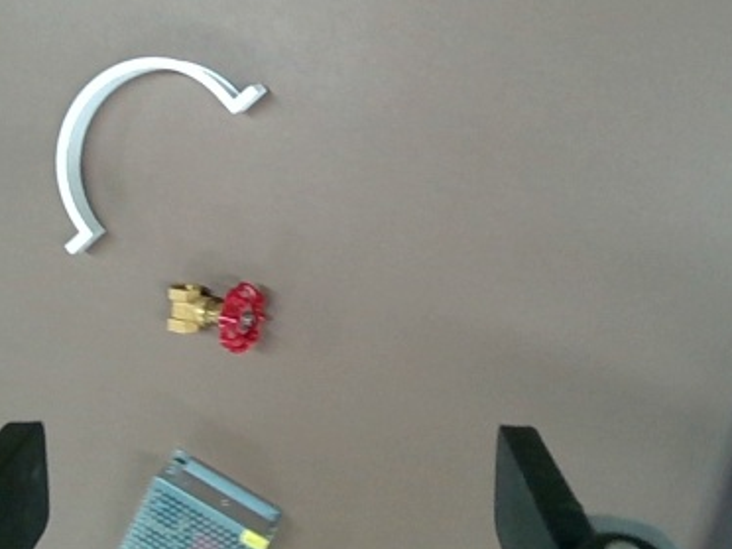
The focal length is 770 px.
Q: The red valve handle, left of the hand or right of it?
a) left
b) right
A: a
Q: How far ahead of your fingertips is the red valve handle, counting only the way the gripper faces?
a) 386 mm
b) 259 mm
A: a
